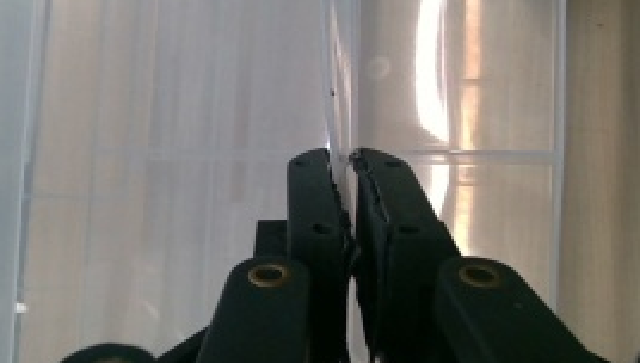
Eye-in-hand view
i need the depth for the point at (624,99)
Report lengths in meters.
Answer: about 0.255 m
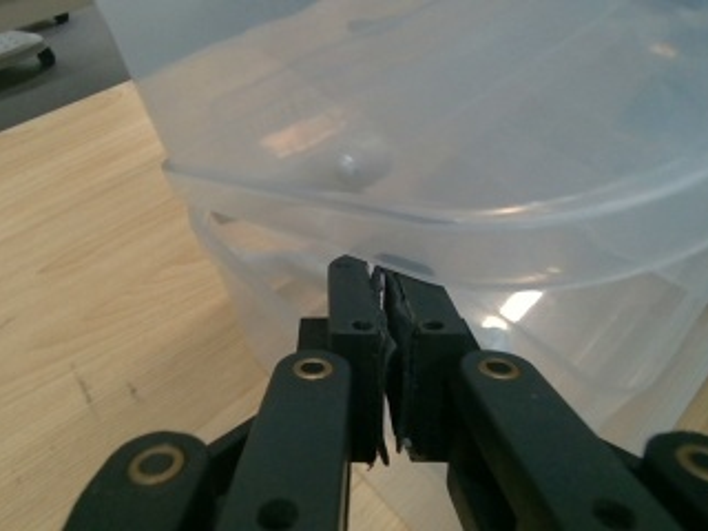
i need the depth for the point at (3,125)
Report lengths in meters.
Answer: about 1.376 m
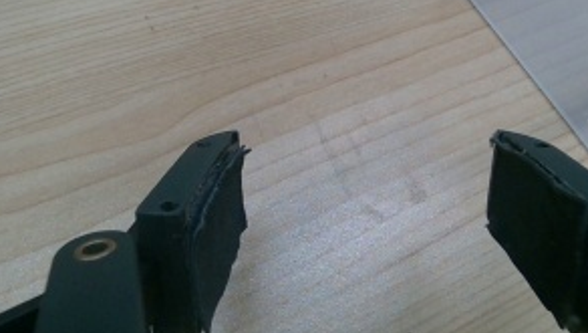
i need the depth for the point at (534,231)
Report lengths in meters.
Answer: about 0.081 m
